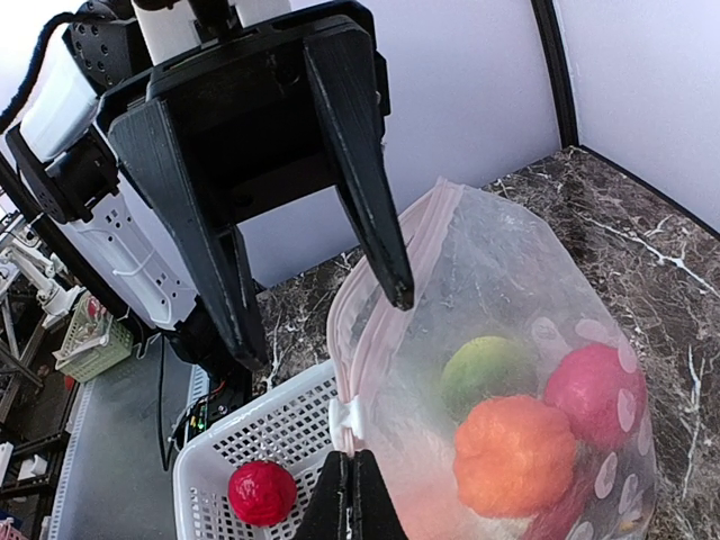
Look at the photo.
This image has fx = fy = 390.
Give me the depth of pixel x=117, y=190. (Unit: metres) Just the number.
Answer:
0.387
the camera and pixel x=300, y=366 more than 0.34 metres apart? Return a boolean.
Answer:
True
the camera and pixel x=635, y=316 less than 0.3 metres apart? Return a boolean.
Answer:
False
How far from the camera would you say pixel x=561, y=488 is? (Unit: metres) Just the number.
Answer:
0.168
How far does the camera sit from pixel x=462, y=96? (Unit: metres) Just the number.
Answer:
0.618
